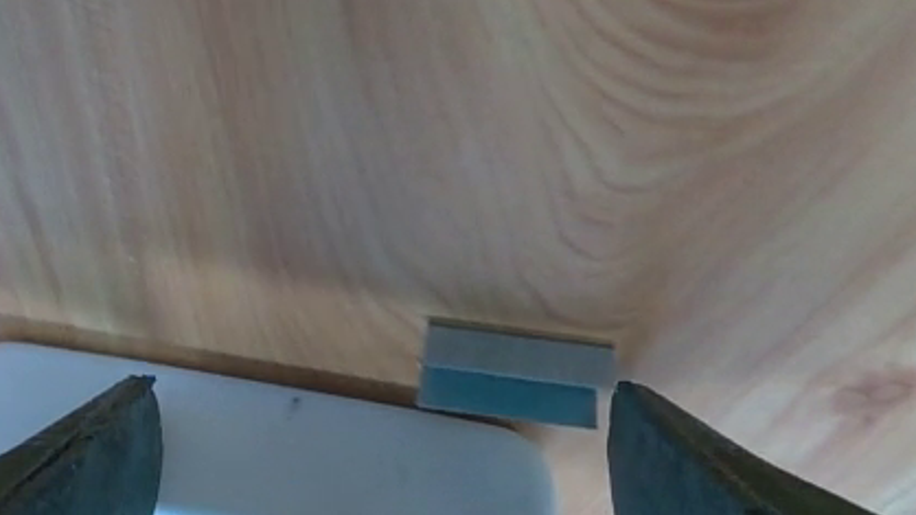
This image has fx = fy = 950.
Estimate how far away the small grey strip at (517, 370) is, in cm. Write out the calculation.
Physical size ≈ 1.4 cm
Endpoints: (511, 418), (523, 331)
Size in the image = √((523 - 511)² + (418 - 331)²) = 88 px
Depth = focal length × physical size / size in the image = 950 × 1.4 / 88 = 15.1 cm
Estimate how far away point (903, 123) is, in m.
0.103
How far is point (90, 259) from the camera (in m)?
0.142
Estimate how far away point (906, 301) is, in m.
0.127
